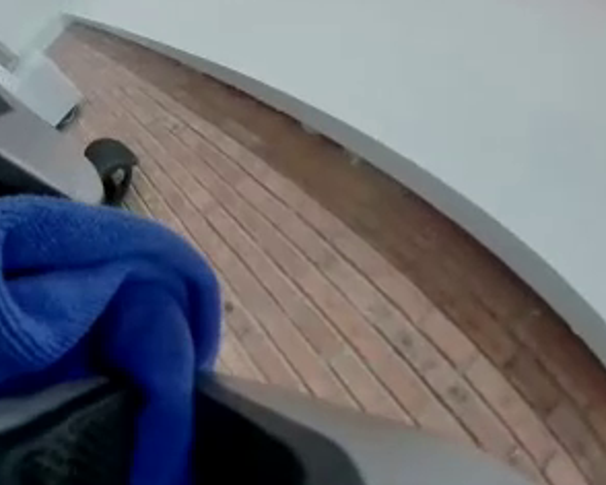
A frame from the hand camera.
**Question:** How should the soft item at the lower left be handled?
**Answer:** It should be gripped securely by a fold and moved slowly so that it does not slip or snag.

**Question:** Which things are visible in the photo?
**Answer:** The photo shows a blue cloth, a reddish-brown floor with parallel lines, a pale wall-like surface, a dark curved object beside grey items, and parts of what appears to be the gripper.

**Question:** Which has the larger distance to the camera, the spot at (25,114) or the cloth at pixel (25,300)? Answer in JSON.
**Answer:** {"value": "spot at (25,114)"}

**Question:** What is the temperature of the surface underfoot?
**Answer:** The temperature of that surface cannot be determined from the photo.

